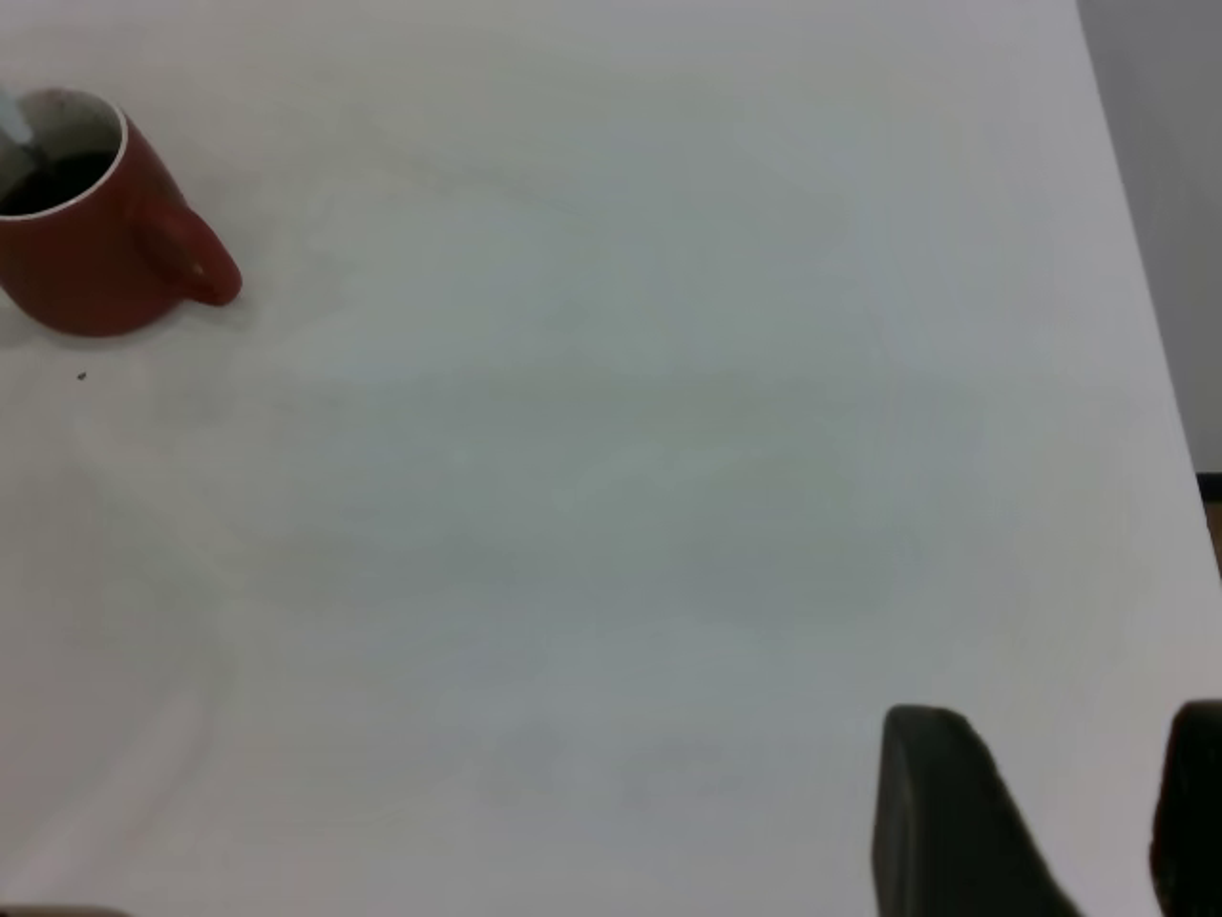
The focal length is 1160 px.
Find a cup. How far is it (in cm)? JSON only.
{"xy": [88, 247], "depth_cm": 52.7}
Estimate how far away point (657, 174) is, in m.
0.630
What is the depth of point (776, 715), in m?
0.482
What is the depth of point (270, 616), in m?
0.507
